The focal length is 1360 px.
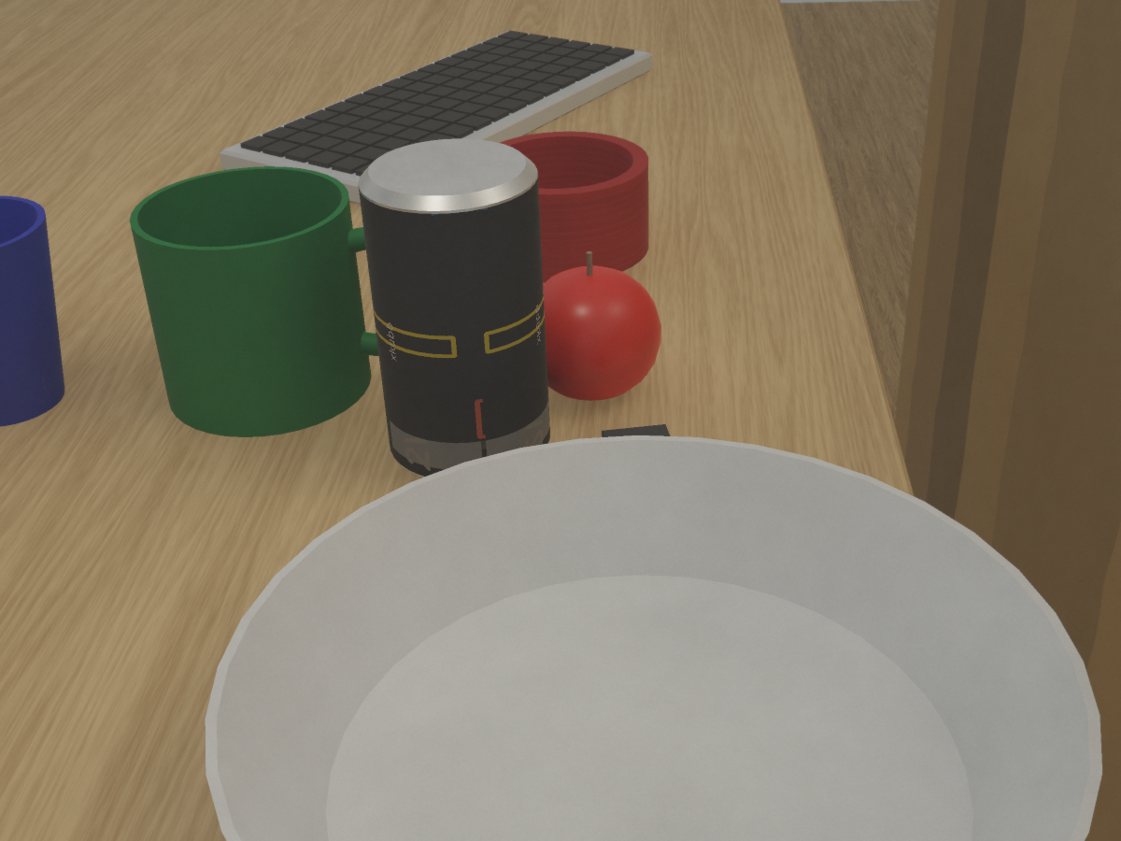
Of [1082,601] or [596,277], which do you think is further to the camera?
[1082,601]

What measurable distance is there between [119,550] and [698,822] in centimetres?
24.9

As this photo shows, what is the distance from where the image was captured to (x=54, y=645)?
0.46 meters

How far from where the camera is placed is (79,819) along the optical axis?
0.40 m

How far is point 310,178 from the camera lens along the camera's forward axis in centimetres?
60.0

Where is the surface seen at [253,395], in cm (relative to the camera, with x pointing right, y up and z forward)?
(-12.7, 1.0, 56.5)

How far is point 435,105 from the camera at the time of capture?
890 mm

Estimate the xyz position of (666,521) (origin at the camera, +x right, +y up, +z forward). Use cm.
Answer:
(3.7, -3.6, 47.7)

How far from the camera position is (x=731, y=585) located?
0.47m

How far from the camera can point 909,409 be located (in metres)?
1.65

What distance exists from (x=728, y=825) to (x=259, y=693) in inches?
5.44

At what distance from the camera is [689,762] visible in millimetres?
401

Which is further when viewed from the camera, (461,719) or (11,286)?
(11,286)

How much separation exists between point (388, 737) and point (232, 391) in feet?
0.67

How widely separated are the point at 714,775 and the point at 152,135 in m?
0.67

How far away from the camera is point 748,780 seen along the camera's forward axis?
15.53 inches

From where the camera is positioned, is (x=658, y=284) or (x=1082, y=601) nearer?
(x=658, y=284)
